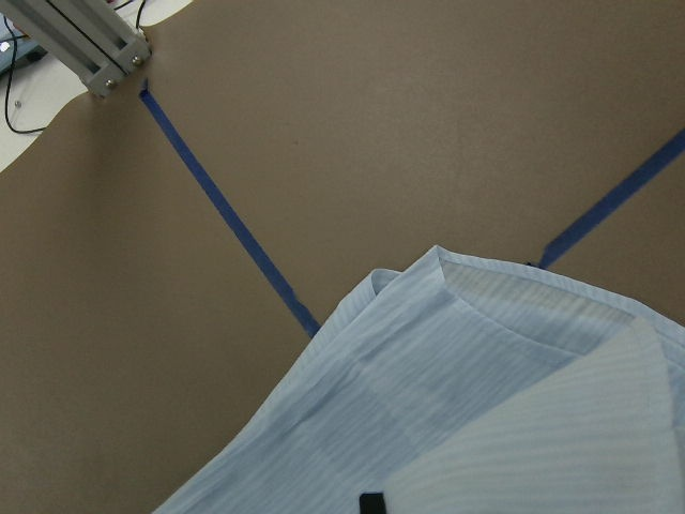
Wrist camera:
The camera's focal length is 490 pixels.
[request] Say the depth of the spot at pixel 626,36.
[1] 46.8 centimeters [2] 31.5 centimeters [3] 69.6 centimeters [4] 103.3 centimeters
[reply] 2
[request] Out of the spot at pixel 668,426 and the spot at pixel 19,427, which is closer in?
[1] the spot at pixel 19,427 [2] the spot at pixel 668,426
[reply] 2
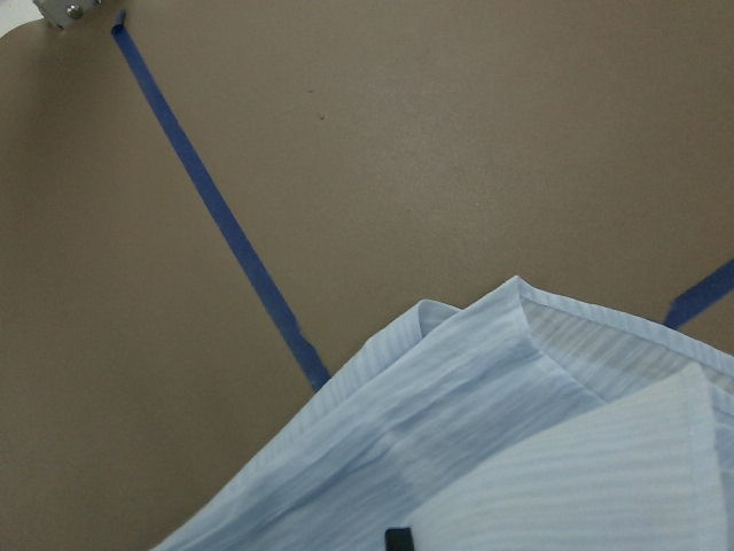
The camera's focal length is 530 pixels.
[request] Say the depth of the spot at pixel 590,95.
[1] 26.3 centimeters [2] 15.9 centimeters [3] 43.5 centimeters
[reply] 1
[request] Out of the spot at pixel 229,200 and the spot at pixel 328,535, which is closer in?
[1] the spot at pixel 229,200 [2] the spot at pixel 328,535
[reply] 2
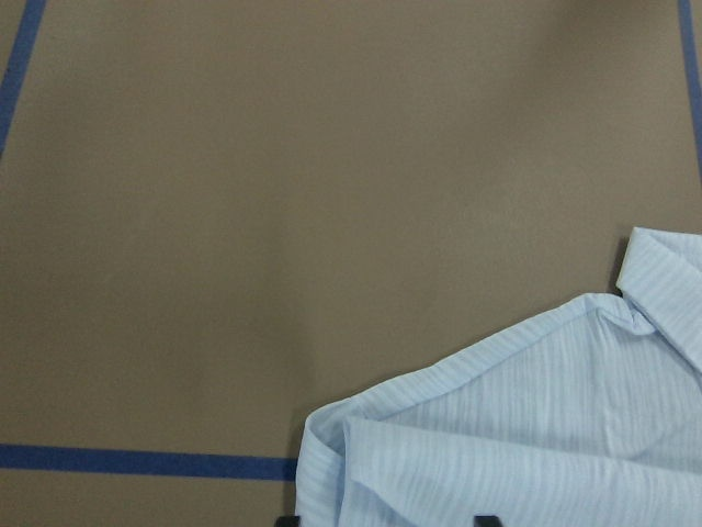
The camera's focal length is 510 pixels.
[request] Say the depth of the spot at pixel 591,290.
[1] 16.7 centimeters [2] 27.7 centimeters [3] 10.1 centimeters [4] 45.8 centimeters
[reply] 2
